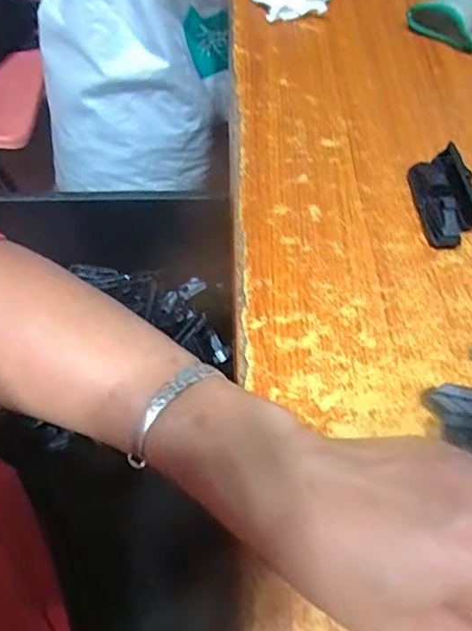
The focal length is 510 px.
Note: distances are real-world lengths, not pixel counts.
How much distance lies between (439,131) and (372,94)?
2.54 inches

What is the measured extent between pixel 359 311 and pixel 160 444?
0.498ft

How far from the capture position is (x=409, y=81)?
0.444 meters

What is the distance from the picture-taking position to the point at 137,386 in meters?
0.226

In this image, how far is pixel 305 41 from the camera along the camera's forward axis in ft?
1.500

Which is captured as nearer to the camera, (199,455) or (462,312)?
(199,455)

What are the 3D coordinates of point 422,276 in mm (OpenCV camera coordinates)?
(120, -25, 327)

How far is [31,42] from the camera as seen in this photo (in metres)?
0.911

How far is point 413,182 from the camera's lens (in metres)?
0.366

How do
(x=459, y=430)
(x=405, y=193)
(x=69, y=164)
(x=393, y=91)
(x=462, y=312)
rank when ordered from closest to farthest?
(x=459, y=430) < (x=462, y=312) < (x=405, y=193) < (x=393, y=91) < (x=69, y=164)

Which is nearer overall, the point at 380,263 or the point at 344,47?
the point at 380,263

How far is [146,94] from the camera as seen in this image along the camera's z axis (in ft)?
2.380

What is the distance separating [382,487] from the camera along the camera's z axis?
0.191 m

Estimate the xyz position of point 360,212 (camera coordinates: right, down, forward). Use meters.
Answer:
(0.087, -0.072, 0.354)

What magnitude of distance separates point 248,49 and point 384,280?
0.257 meters

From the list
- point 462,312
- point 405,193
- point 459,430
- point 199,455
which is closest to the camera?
point 199,455

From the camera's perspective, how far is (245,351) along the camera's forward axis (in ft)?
0.936

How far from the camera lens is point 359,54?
45.4 centimetres

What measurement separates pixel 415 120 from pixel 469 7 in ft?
0.523

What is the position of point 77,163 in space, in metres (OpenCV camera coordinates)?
(-0.256, -0.245, 0.827)

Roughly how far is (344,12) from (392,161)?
0.685ft

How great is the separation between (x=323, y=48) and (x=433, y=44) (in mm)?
118

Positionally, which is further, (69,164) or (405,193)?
(69,164)
